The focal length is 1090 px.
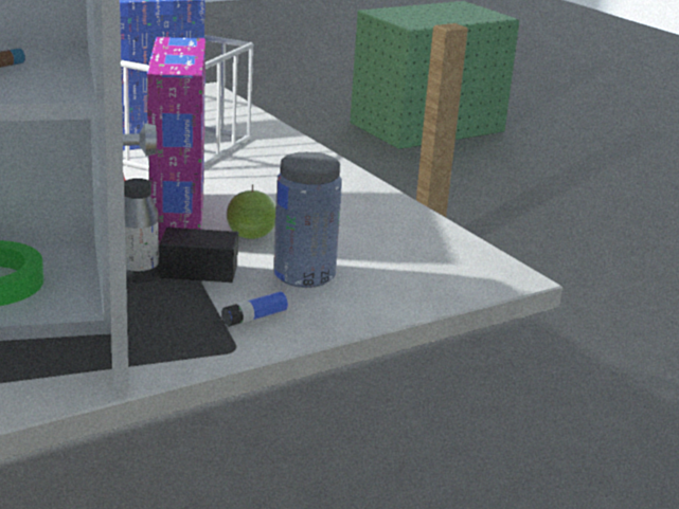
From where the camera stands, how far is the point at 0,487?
6.894 ft

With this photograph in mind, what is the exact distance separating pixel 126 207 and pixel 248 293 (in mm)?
161

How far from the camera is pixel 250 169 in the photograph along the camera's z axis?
5.021 feet

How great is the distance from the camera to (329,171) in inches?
45.51

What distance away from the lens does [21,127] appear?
45.84 inches

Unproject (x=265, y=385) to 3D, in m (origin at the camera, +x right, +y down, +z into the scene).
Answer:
(-0.073, 0.129, 1.067)

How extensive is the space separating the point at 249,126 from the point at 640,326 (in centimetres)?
160.6

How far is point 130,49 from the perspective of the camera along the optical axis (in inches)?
59.44

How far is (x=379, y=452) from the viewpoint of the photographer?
7.530 ft

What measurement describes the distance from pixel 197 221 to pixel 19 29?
299 mm

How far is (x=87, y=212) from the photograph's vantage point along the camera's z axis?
122.4 cm

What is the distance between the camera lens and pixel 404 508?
6.992 ft

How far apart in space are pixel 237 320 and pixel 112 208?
23.9 cm

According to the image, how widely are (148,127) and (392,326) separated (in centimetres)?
36.3

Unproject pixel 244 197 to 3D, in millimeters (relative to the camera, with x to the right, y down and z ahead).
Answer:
(-114, -68, 1292)

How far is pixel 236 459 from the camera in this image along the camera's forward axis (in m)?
2.236

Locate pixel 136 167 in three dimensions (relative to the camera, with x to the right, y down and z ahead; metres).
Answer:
(-0.284, -0.121, 1.511)
